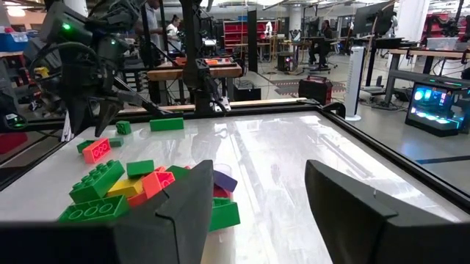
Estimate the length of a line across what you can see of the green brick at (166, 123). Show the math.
True size ≈ 9.1 cm
Endpoints: (150, 125), (183, 123)
Size in pixels = √((183 − 150)² + (125 − 123)²) = 33 px
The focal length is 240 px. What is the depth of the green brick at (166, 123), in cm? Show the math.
Distance = focal length × true size ÷ size in pixels = 240 × 9.1 ÷ 33 = 66.2 cm
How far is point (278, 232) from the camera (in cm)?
30.6
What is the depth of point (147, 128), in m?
0.701
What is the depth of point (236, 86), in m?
2.367
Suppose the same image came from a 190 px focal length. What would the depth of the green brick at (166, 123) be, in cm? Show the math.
Distance = focal length × true size ÷ size in pixels = 190 × 9.1 ÷ 33 = 52.4 cm
